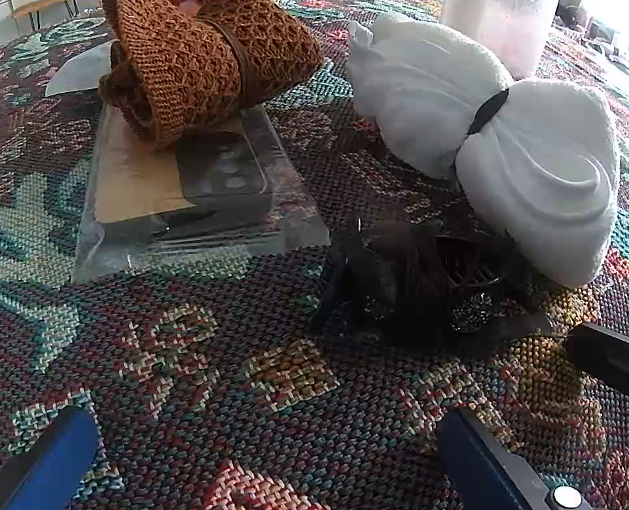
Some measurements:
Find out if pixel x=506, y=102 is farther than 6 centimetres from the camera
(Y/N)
Y.

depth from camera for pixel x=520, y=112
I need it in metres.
0.139

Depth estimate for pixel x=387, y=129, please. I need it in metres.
0.174

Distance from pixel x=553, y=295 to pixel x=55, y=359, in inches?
7.6

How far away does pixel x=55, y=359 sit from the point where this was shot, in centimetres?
11.0

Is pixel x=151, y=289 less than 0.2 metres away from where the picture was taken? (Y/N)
Y.

